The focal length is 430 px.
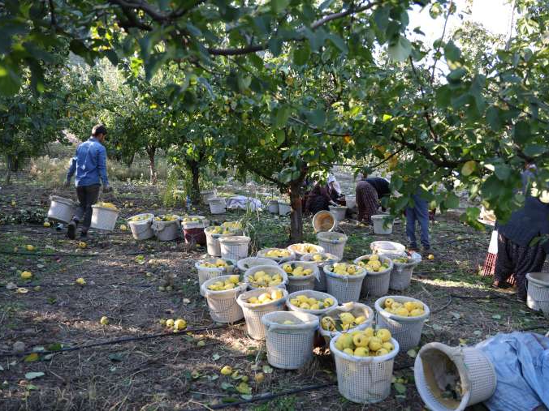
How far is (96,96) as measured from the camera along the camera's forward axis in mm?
12009

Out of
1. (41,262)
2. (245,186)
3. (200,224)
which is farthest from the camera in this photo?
(245,186)

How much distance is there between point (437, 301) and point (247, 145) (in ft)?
8.99

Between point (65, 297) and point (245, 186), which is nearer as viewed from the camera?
point (65, 297)

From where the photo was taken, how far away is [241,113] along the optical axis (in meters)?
4.03

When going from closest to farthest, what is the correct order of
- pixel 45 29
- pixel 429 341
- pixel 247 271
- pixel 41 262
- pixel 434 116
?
1. pixel 45 29
2. pixel 434 116
3. pixel 429 341
4. pixel 247 271
5. pixel 41 262

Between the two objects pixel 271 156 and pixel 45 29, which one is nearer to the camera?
pixel 45 29

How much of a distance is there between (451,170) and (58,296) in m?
4.10

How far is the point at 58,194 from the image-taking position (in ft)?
35.4

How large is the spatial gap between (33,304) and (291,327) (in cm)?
275

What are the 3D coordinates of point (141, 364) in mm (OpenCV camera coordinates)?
(-1018, 1221, 3274)

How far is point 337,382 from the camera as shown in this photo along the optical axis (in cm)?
303

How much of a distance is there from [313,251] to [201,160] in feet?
13.1

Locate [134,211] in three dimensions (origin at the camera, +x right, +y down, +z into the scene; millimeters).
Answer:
(-3081, 143, 9391)

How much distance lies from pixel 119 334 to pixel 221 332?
2.91ft

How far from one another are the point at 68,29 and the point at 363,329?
268cm

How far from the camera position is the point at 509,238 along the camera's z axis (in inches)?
191

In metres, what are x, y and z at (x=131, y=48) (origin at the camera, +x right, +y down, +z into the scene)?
(-0.54, -0.59, 1.61)

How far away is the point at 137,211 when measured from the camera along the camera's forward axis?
31.1 ft

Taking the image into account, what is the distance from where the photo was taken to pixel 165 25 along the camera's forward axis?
1.37 metres

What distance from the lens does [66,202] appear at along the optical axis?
6625 mm

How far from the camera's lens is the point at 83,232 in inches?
267

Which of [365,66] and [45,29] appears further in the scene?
[365,66]
